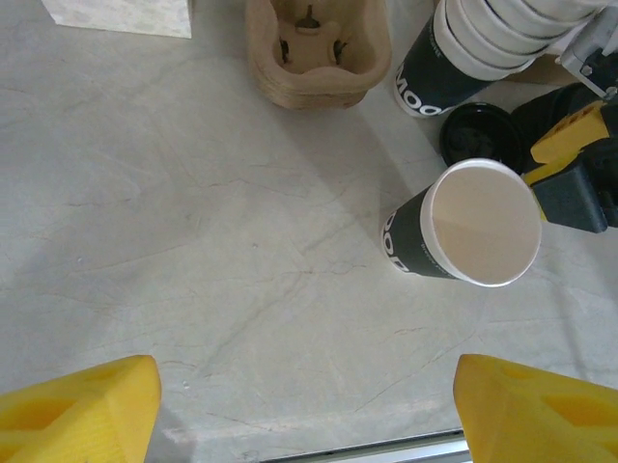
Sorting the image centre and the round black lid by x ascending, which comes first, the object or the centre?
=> the centre
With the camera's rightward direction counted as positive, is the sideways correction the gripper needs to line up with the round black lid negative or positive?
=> positive
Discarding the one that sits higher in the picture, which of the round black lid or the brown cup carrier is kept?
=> the round black lid
